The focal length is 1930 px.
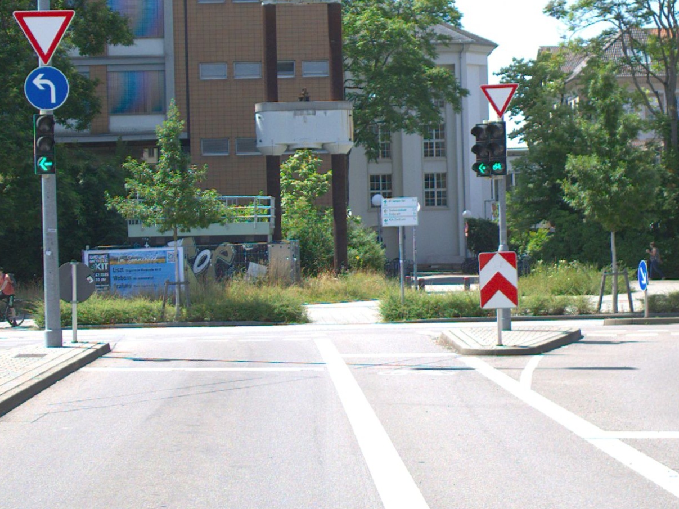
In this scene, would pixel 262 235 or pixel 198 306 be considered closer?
pixel 198 306

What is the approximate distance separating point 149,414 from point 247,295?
146 ft

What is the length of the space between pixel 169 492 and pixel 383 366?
1251 cm

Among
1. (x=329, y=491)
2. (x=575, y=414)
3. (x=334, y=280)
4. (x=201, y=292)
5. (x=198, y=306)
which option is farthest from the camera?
(x=334, y=280)

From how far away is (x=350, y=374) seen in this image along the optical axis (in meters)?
22.4

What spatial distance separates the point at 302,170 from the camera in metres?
80.0

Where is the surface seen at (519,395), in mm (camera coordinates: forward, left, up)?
(19900, -1856, -1438)

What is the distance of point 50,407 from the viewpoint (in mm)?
17806

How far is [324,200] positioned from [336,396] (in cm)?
5995

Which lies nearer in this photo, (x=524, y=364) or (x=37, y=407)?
(x=37, y=407)

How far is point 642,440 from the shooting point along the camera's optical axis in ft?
50.0

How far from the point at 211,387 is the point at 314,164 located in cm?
5928

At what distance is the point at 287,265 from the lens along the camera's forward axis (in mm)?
64830

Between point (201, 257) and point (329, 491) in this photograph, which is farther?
point (201, 257)

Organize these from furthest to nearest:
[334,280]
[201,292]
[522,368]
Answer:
[334,280], [201,292], [522,368]

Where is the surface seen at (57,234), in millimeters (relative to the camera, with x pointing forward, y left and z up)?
(71452, 10467, 753)

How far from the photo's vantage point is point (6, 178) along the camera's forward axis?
64.8m

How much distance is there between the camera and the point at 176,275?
2497 inches

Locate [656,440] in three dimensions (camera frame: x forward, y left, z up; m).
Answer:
(15.20, -2.49, -1.45)

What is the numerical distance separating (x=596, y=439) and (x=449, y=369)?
824 cm

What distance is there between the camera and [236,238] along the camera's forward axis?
211 ft

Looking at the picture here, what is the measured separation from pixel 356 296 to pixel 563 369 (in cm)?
3960

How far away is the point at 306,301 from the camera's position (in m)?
53.6
